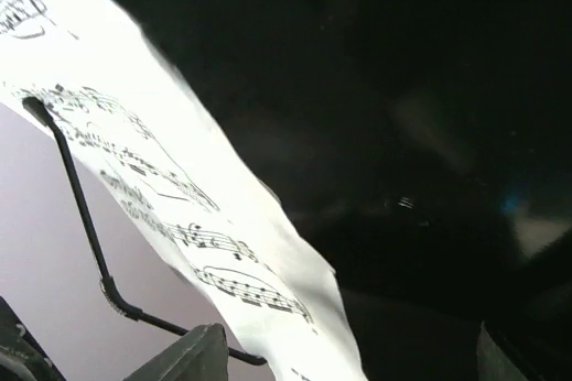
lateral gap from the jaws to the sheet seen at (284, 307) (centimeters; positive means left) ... +2.0
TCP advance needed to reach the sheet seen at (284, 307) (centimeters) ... 3.0
